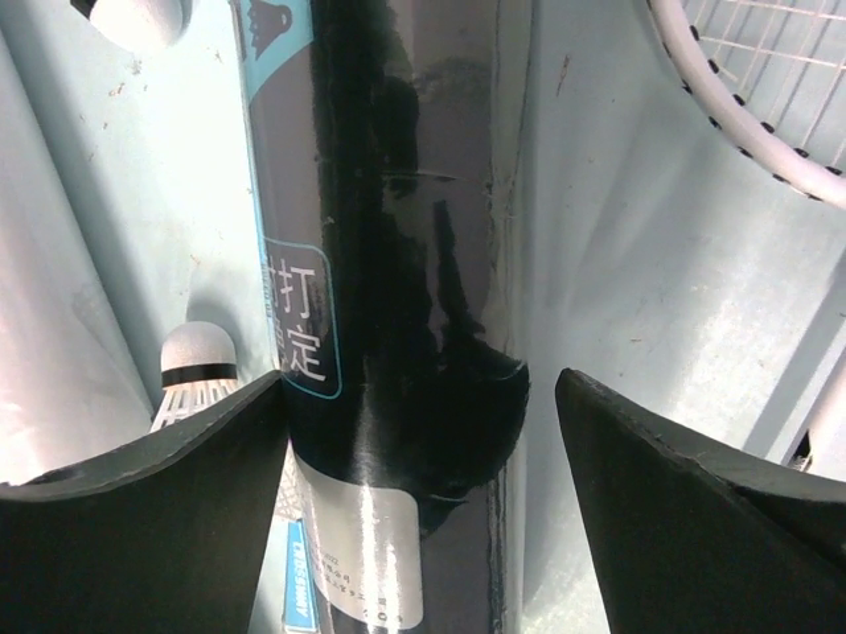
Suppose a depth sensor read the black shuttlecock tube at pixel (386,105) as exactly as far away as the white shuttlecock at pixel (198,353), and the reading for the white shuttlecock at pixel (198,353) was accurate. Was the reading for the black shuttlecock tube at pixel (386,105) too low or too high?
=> too high
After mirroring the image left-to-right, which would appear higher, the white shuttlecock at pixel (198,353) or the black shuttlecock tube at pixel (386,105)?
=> the black shuttlecock tube
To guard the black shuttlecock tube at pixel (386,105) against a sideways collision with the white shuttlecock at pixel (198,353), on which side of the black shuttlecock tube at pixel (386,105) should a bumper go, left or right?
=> left
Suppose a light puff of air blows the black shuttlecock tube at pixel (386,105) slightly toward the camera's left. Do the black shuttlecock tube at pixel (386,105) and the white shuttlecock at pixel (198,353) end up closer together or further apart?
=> closer together
